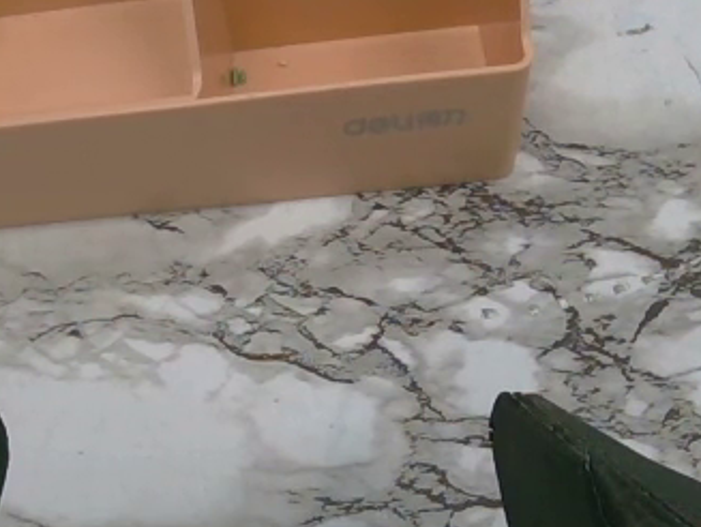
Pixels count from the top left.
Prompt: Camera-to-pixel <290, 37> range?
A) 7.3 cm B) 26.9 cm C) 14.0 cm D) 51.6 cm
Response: B

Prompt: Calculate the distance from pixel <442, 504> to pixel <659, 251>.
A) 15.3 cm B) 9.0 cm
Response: B

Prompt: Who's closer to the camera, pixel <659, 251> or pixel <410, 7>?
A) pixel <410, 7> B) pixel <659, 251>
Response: B

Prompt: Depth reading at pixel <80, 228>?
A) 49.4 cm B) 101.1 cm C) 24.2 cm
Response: C

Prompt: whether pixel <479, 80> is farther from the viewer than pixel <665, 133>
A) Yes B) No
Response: B

